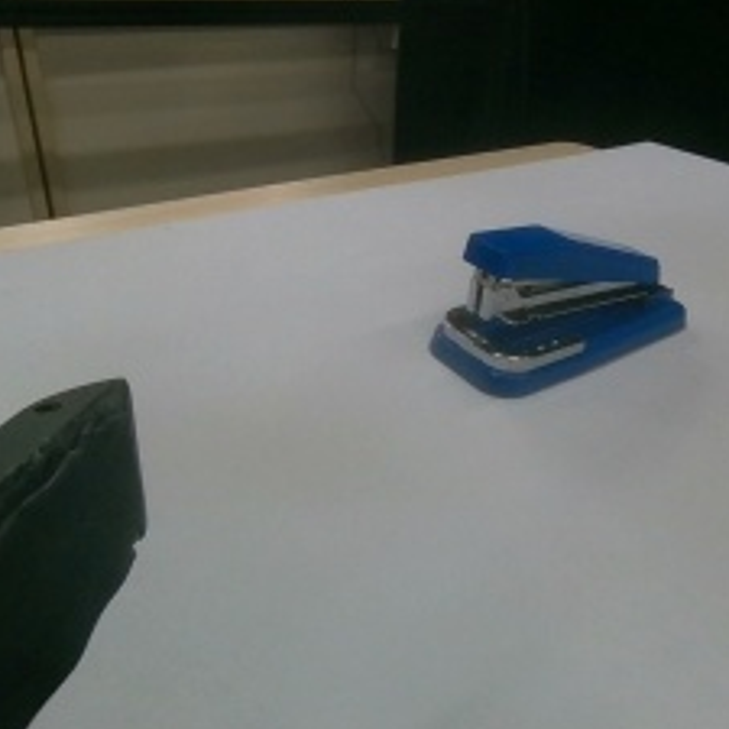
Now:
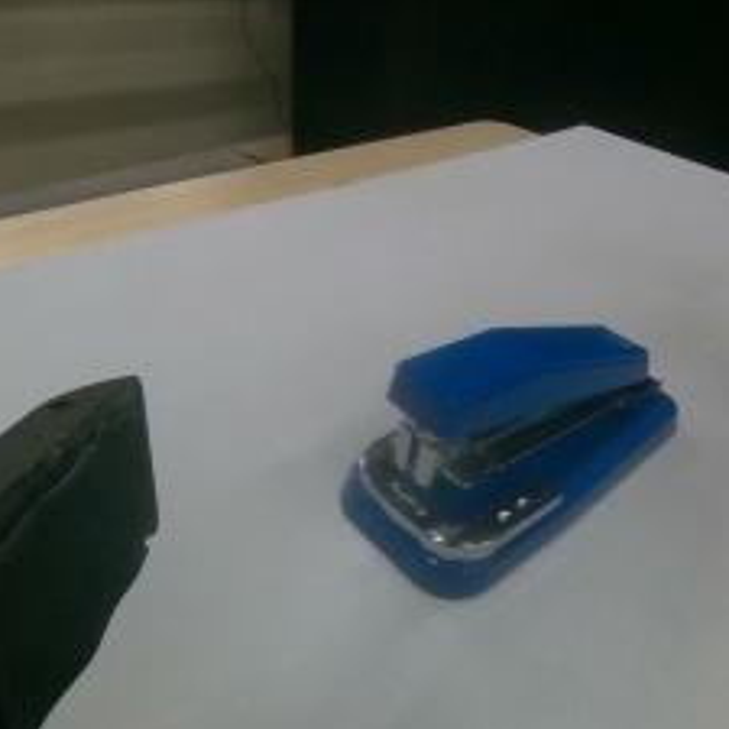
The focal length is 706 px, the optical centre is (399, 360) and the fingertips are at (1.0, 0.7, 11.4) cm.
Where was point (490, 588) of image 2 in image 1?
[531, 394]
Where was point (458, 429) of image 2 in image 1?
[507, 270]
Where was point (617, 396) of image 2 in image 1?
[633, 291]
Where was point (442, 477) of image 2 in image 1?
[497, 317]
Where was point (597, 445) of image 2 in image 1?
[617, 323]
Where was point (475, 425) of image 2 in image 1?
[519, 271]
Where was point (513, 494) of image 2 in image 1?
[550, 339]
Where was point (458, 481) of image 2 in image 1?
[508, 320]
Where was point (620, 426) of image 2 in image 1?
[637, 314]
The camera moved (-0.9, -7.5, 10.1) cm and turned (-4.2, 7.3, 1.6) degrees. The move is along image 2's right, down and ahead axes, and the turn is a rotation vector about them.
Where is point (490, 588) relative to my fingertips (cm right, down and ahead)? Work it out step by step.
Match in image 1: (531, 394)
Lens distortion: small
With the camera's turn undone = (531, 394) rotated by (4.2, -7.3, -1.6) degrees = (440, 340)
Disparity in y = 340 − 588 = -248 px
Pixels from centre = 340 − 360 = -20 px
Depth = (focal length × move down − pixels from centre × move ahead) / disparity = (706 × (-7.5) − (-20) × 10.1) / (-248) = (-5295 − (-202)) / (-248) = -5093 / (-248) = 20.5 cm
Right of the camera = (x − centre x) × depth / focal length = (490 − 399) × 20.5 / 706 = 2.6 cm
Down from the camera = (y − centre y) × depth / focal length = (588 − 360) × 20.5 / 706 = 6.6 cm
Offset = (right, down, depth) − fingertips = (2.6, 6.6, 20.5) − (1.0, 0.7, 11.4) = (1.6, 5.9, 9.1) cm
Between the fingers? no
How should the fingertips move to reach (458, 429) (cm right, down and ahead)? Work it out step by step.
Match in image 1: (507, 270)
Lens distortion: small
With the camera's turn undone = (507, 270) rotated by (4.2, -7.3, -1.6) degrees = (414, 216)
Disparity in y = 216 − 429 = -213 px
Pixels from centre = 216 − 360 = -144 px
Depth = (focal length × move down − pixels from centre × move ahead) / disparity = (706 × (-7.5) − (-144) × 10.1) / (-213) = (-5295 − (-1454.4)) / (-213) = -3840.6 / (-213) = 18.0 cm
Right of the camera = (x − centre x) × depth / focal length = (458 − 399) × 18.0 / 706 = 1.5 cm
Down from the camera = (y − centre y) × depth / focal length = (429 − 360) × 18.0 / 706 = 1.8 cm
Offset = (right, down, depth) − fingertips = (1.5, 1.8, 18.0) − (1.0, 0.7, 11.4) = (0.5, 1.1, 6.6) cm
Between the fingers? no
